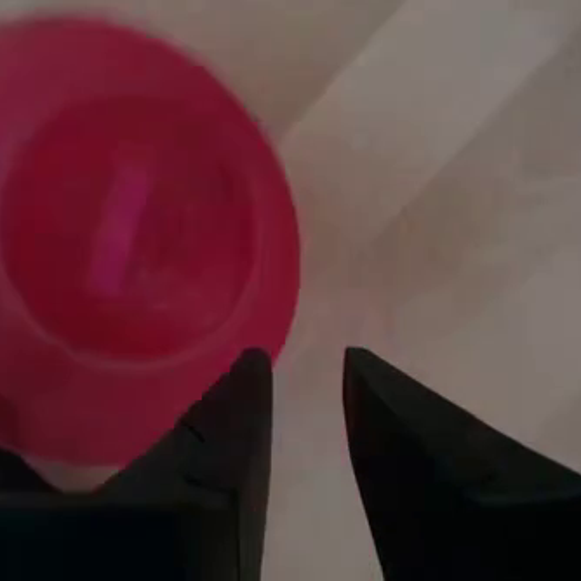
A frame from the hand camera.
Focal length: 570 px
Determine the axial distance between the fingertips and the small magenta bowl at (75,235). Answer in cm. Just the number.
8.9
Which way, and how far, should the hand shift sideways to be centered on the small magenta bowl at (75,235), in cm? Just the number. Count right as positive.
-7.4
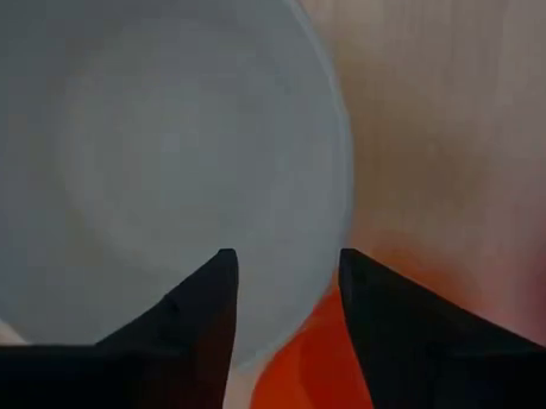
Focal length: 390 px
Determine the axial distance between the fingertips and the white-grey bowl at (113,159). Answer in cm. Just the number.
9.3
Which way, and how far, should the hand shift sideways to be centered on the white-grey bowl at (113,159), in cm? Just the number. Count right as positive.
-8.4
